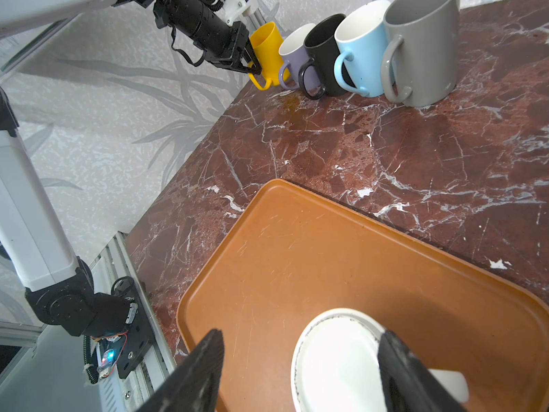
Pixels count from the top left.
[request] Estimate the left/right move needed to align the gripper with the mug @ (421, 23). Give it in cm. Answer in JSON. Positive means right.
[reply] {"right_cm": 14.1}
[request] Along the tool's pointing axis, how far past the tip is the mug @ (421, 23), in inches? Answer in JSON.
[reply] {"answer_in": 9.9}
